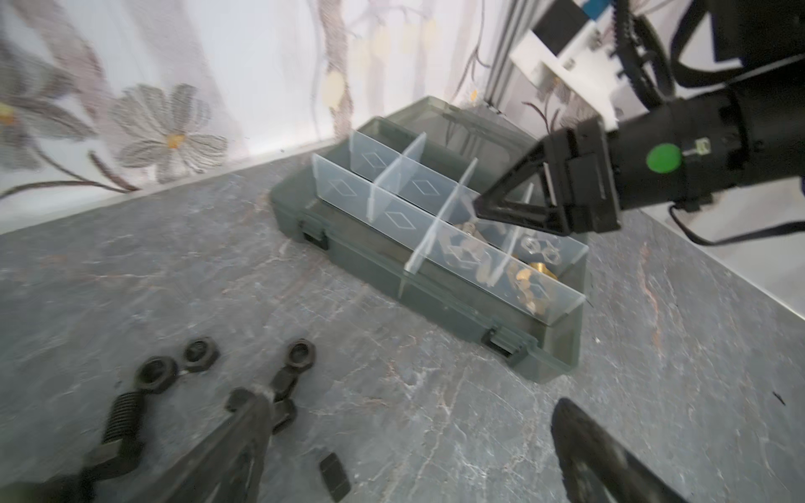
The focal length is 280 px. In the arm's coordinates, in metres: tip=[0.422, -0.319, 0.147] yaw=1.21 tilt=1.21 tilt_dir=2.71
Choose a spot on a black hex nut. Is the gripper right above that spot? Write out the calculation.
Black hex nut: pixel (157, 372)
Going straight down, the gripper lands at: (373, 467)
Error right in the picture ≈ -0.156 m
Error up in the picture ≈ 0.048 m
Picture right, in the arm's axes = (cos(yaw), sin(yaw)) = (cos(1.21), sin(1.21)) = (0.353, 0.936)
Picture up, in the arm's axes = (-sin(yaw), cos(yaw)) = (-0.936, 0.353)
Move = error right * picture right + error up * picture up = -0.156 * (0.353, 0.936) + 0.048 * (-0.936, 0.353) = (-0.100, -0.129) m
Target = tip + move = (0.422, -0.319) + (-0.100, -0.129) = (0.322, -0.448) m
Distance to move = sqrt((-0.100)^2 + (-0.129)^2) = 0.163 m
Lined up (within 0.02 m)? 0.163 >= 0.02, so no
